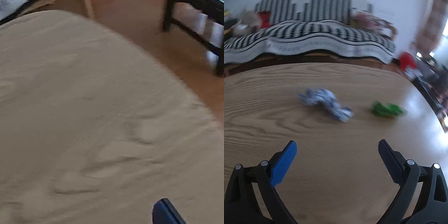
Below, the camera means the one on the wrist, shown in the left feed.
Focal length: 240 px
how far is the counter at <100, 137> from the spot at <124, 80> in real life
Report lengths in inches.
Close to 3.3 in.
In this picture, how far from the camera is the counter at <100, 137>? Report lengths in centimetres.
About 23.2 cm from the camera.
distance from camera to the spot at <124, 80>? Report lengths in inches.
11.1 in, roughly.
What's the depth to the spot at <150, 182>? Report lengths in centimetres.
About 19.8 cm.
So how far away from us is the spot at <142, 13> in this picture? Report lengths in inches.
Looks like 51.6 in.
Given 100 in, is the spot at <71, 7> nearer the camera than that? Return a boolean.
True
